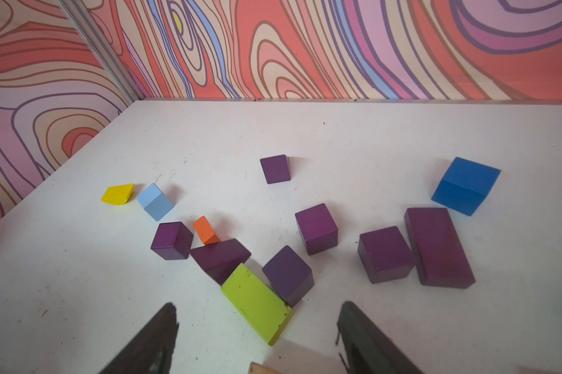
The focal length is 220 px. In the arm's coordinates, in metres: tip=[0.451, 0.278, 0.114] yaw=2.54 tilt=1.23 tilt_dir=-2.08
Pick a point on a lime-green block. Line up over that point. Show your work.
Lime-green block: pixel (256, 302)
Spot straight below the gripper: (291, 355)
Gap right in the image: about -0.023 m
Gap up in the image: about 0.032 m
Image right, in the arm's axes = (cos(yaw), sin(yaw)) = (cos(2.54), sin(2.54)) = (-0.824, 0.566)
Image up, in the arm's axes = (-sin(yaw), cos(yaw)) = (-0.566, -0.824)
Move = gap right * image right + gap up * image up = -0.023 * (-0.824, 0.566) + 0.032 * (-0.566, -0.824) = (0.001, -0.039) m
Target = tip + move = (0.451, 0.278) + (0.001, -0.039) = (0.452, 0.239) m
Distance to move = sqrt(0.001^2 + (-0.039)^2) = 0.039 m
Lined up before moving (within 0.02 m)? 0.039 >= 0.02, so no
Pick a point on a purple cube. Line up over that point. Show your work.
Purple cube: pixel (288, 275)
Spot straight below the gripper: (291, 355)
Gap right in the image: about 0.006 m
Gap up in the image: about 0.046 m
Image right, in the arm's axes = (cos(yaw), sin(yaw)) = (cos(2.54), sin(2.54)) = (-0.824, 0.566)
Image up, in the arm's axes = (-sin(yaw), cos(yaw)) = (-0.566, -0.824)
Move = gap right * image right + gap up * image up = 0.006 * (-0.824, 0.566) + 0.046 * (-0.566, -0.824) = (-0.031, -0.035) m
Target = tip + move = (0.451, 0.278) + (-0.031, -0.035) = (0.420, 0.243) m
Distance to move = sqrt((-0.031)^2 + (-0.035)^2) = 0.047 m
Lined up before moving (within 0.02 m)? 0.047 >= 0.02, so no
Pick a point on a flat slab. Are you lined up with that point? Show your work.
Flat slab: pixel (438, 247)
Spot straight below the gripper: (291, 355)
Gap right in the image: about 0.125 m
Gap up in the image: about 0.059 m
Image right, in the arm's axes = (cos(yaw), sin(yaw)) = (cos(2.54), sin(2.54)) = (-0.824, 0.566)
Image up, in the arm's axes = (-sin(yaw), cos(yaw)) = (-0.566, -0.824)
Move = gap right * image right + gap up * image up = 0.125 * (-0.824, 0.566) + 0.059 * (-0.566, -0.824) = (-0.136, 0.022) m
Target = tip + move = (0.451, 0.278) + (-0.136, 0.022) = (0.315, 0.300) m
Distance to move = sqrt((-0.136)^2 + 0.022^2) = 0.138 m
Lined up (within 0.02 m)? 0.138 >= 0.02, so no
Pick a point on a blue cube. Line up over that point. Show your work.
Blue cube: pixel (464, 185)
Spot straight below the gripper: (291, 355)
Gap right in the image: about 0.159 m
Gap up in the image: about 0.098 m
Image right, in the arm's axes = (cos(yaw), sin(yaw)) = (cos(2.54), sin(2.54)) = (-0.824, 0.566)
Image up, in the arm's axes = (-sin(yaw), cos(yaw)) = (-0.566, -0.824)
Move = gap right * image right + gap up * image up = 0.159 * (-0.824, 0.566) + 0.098 * (-0.566, -0.824) = (-0.186, 0.009) m
Target = tip + move = (0.451, 0.278) + (-0.186, 0.009) = (0.265, 0.287) m
Distance to move = sqrt((-0.186)^2 + 0.009^2) = 0.186 m
Lined up before moving (within 0.02 m)? 0.186 >= 0.02, so no
